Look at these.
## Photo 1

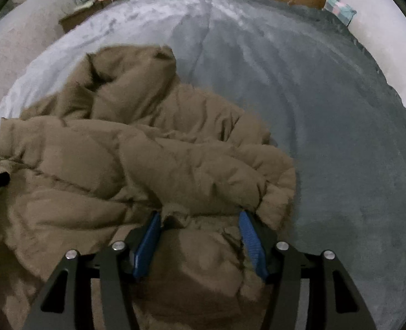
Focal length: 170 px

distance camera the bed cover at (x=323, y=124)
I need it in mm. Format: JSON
{"estimate_mm": 214}
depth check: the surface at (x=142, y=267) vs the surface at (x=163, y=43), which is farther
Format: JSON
{"estimate": "surface at (x=163, y=43)"}
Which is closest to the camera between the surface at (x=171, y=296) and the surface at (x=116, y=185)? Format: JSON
{"estimate": "surface at (x=171, y=296)"}
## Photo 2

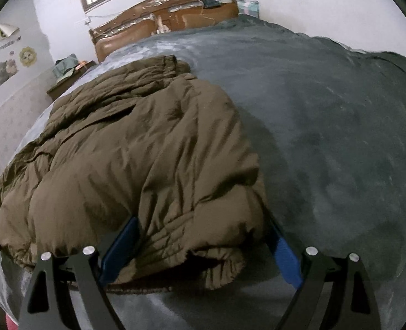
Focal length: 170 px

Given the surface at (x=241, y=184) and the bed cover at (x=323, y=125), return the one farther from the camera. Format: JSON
{"estimate": "bed cover at (x=323, y=125)"}
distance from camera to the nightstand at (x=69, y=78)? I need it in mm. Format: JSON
{"estimate_mm": 1318}
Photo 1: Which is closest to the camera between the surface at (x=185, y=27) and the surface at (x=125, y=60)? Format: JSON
{"estimate": "surface at (x=125, y=60)"}
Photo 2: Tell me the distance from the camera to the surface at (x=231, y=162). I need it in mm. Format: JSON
{"estimate_mm": 106}
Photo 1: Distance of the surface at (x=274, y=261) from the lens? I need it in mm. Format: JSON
{"estimate_mm": 65}
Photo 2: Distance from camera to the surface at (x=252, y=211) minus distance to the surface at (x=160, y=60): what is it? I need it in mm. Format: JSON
{"estimate_mm": -264}
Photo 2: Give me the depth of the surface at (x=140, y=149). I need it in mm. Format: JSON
{"estimate_mm": 129}
